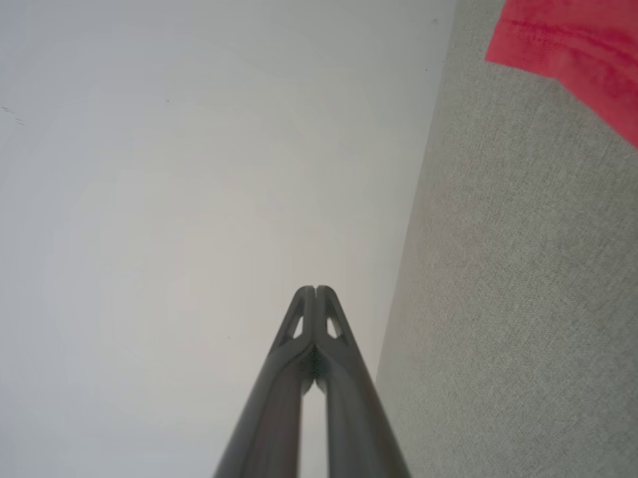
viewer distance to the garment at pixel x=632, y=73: 99 mm
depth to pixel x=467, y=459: 252 mm
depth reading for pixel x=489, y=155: 229 mm
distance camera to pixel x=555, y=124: 167 mm
